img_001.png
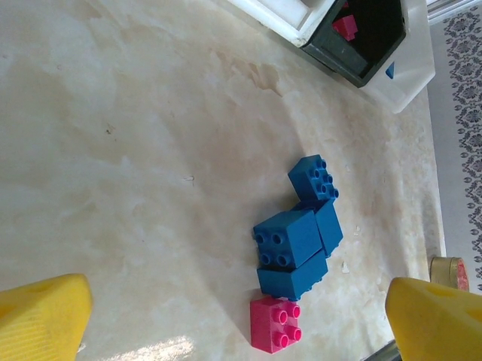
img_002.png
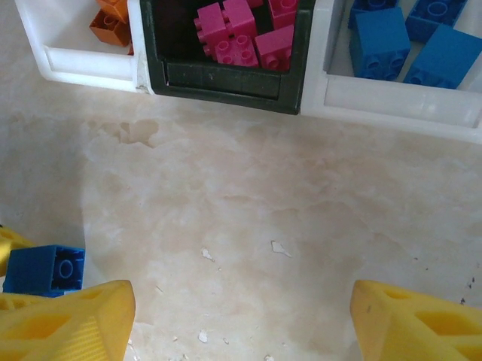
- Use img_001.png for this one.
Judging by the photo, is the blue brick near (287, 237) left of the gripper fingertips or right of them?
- Right.
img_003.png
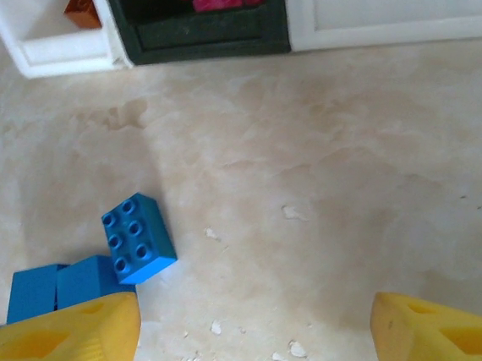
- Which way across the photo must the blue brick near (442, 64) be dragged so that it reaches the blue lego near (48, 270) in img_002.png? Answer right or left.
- Left.
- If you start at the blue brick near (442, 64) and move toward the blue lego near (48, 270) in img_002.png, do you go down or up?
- Down.
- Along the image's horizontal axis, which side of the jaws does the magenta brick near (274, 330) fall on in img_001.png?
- Right.
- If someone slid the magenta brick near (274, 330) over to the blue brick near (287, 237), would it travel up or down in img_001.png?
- Up.
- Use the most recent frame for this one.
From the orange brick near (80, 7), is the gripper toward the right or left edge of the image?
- Right.
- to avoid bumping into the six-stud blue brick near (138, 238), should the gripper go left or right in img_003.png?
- Right.
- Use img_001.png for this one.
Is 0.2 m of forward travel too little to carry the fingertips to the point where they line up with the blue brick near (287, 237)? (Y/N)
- N.
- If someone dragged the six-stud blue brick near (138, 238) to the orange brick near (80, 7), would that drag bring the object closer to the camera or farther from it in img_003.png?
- Farther.
